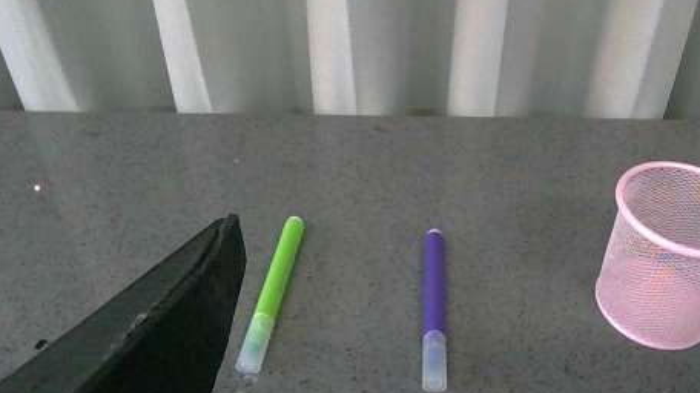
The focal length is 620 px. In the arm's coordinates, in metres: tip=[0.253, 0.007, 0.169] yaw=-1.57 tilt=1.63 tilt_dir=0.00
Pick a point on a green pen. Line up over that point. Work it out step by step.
Green pen: pixel (261, 327)
Where the gripper would land: below the picture
Offset right in the picture ≈ -0.113 m
Offset up in the picture ≈ 0.217 m
Picture right, in the arm's axes = (cos(yaw), sin(yaw)) = (cos(-1.57), sin(-1.57)) = (0.001, -1.000)
Picture up, in the arm's axes = (-sin(yaw), cos(yaw)) = (1.000, 0.001)
Move = offset right × picture right + offset up × picture up = -0.113 × (0.001, -1.000) + 0.217 × (1.000, 0.001) = (0.217, 0.113) m
Target = tip + move = (0.253, 0.007) + (0.217, 0.113) = (0.470, 0.120) m
Distance to move = √(0.217² + 0.113²) = 0.245 m
Already lined up (within 0.02 m)? 0.245 ≥ 0.02, so no
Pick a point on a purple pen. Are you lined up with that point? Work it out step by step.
Purple pen: pixel (435, 298)
Where the gripper would land: below the picture
Offset right in the picture ≈ 0.002 m
Offset up in the picture ≈ 0.248 m
Picture right, in the arm's axes = (cos(yaw), sin(yaw)) = (cos(-1.57), sin(-1.57)) = (0.001, -1.000)
Picture up, in the arm's axes = (-sin(yaw), cos(yaw)) = (1.000, 0.001)
Move = offset right × picture right + offset up × picture up = 0.002 × (0.001, -1.000) + 0.248 × (1.000, 0.001) = (0.248, -0.002) m
Target = tip + move = (0.253, 0.007) + (0.248, -0.002) = (0.501, 0.005) m
Distance to move = √(0.248² + (-0.002)²) = 0.248 m
Lined up (within 0.02 m)? 0.248 ≥ 0.02, so no
